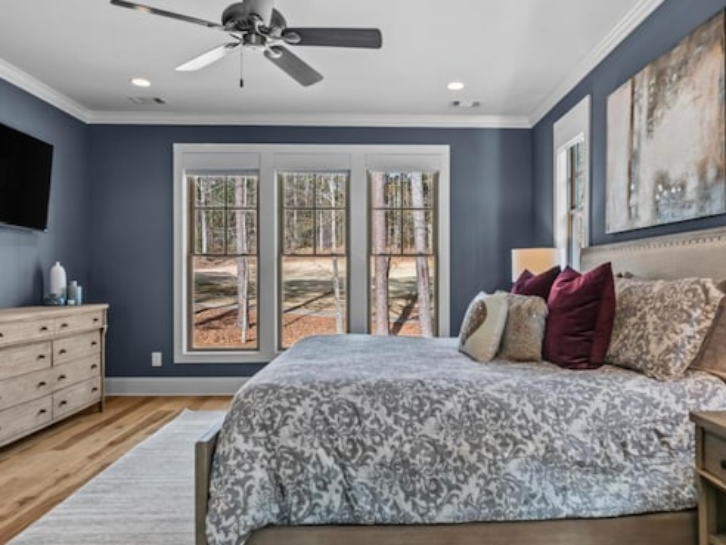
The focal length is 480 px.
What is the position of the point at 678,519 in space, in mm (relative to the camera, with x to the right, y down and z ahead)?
(1083, 847, 1550)

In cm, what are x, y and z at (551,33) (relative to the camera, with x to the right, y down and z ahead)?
(122, -154, 303)

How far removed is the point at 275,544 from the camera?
1586mm

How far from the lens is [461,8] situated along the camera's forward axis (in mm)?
2792

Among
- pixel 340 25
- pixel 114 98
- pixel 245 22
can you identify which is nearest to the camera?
pixel 245 22

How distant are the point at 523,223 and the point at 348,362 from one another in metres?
3.27

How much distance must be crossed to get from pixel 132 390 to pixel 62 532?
2.77 metres

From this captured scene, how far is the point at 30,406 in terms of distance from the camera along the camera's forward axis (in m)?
3.42

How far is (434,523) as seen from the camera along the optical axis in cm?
158

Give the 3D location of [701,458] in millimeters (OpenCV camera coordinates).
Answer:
(1090, 599, 1450)

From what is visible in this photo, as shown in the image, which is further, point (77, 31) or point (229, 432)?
point (77, 31)

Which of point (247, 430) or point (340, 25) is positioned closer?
point (247, 430)

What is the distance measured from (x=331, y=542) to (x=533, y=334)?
1222mm

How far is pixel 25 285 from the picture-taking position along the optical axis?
13.6ft

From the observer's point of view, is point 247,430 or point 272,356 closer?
point 247,430

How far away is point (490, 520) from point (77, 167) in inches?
190

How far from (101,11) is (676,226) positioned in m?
3.50

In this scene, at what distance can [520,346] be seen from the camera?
216cm

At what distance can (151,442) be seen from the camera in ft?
11.2

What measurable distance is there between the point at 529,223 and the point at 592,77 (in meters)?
1.66

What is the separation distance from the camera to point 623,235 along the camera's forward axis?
9.55 feet

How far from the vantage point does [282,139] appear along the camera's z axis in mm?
4838

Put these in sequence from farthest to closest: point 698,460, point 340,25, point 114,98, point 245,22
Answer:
point 114,98, point 340,25, point 245,22, point 698,460
